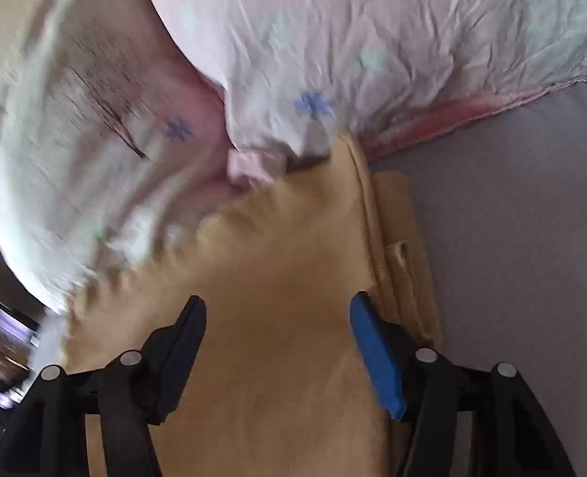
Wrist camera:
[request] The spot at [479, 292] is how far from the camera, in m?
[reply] 0.116
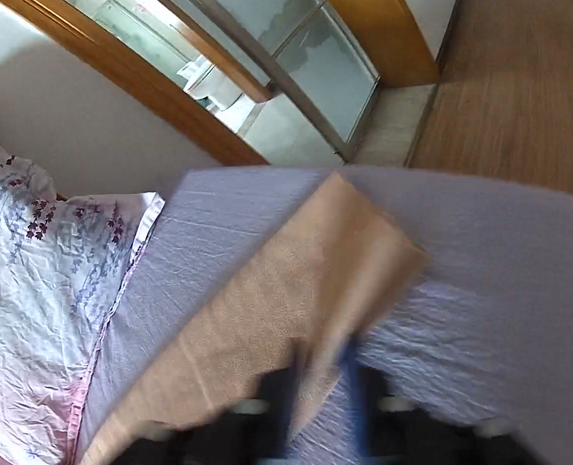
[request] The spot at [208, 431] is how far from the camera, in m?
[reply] 0.068
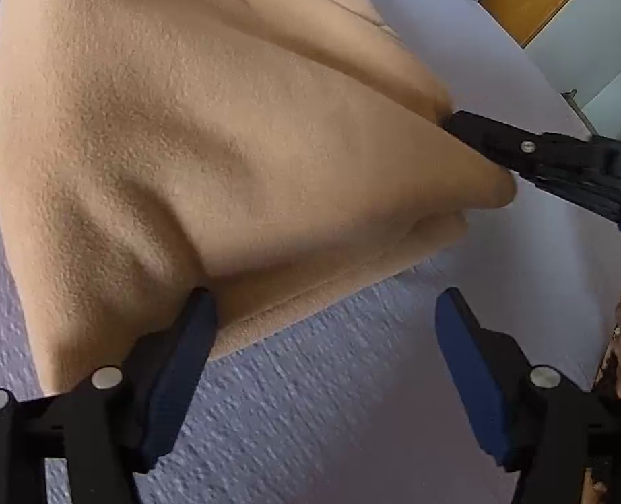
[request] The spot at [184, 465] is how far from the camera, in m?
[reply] 0.127
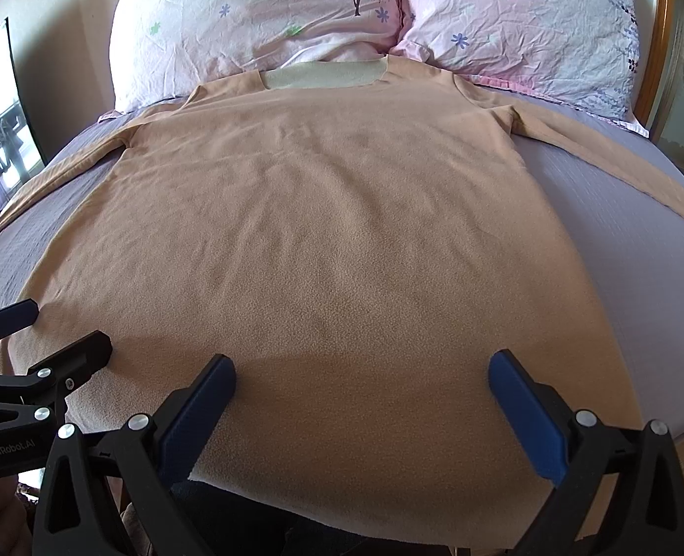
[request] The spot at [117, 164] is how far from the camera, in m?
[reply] 0.305
